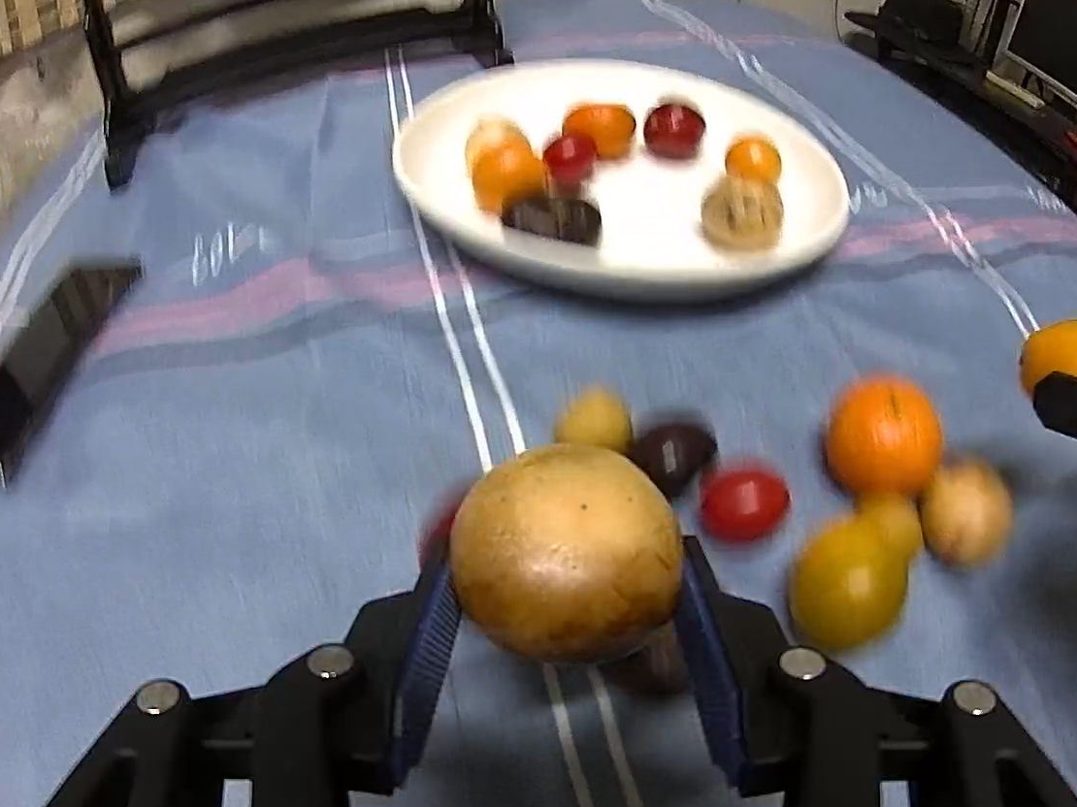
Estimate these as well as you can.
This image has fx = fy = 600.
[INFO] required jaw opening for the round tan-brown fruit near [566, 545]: 4 centimeters
